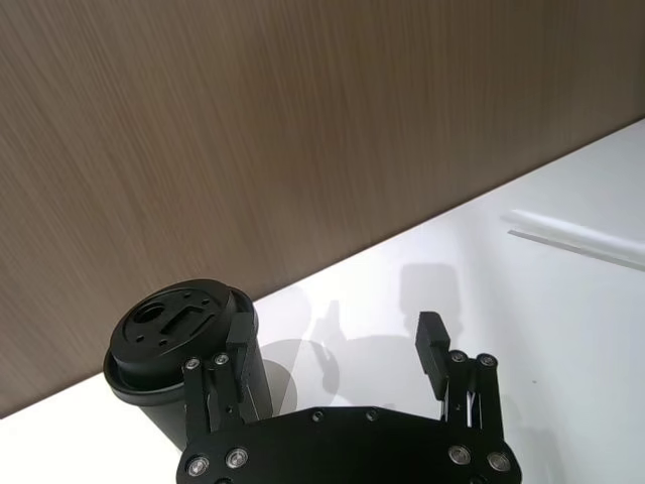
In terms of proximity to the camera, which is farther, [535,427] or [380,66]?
[380,66]

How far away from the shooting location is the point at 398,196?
443 mm

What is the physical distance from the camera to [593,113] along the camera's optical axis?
54.0 cm

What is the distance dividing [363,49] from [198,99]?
6.19 inches

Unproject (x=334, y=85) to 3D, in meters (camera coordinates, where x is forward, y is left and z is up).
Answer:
(0.362, -0.011, 0.145)

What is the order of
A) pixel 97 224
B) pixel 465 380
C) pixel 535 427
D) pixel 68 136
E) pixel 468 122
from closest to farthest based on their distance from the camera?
pixel 465 380, pixel 535 427, pixel 68 136, pixel 97 224, pixel 468 122

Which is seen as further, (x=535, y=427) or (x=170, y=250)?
(x=170, y=250)

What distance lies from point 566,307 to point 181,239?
32.1 cm

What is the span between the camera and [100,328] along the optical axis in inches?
13.83

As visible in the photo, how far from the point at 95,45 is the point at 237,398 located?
0.27 meters

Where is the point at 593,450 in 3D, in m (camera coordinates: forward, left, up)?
(0.204, -0.141, -0.107)

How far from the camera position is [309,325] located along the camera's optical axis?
0.35 metres

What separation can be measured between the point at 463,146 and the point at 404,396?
0.32 metres

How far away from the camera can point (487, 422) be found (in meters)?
0.13

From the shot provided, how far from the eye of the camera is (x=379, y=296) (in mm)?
362

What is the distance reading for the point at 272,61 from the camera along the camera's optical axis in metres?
0.33

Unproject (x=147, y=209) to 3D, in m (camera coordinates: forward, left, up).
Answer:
(0.331, 0.146, 0.029)

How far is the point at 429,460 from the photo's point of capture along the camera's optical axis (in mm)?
110

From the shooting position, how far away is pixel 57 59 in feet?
0.88

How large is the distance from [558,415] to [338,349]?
0.495ft

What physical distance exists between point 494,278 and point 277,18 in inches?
11.18

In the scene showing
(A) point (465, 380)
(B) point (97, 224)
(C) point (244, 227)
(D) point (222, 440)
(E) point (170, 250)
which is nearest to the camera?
(D) point (222, 440)

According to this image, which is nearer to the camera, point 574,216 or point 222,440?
point 222,440
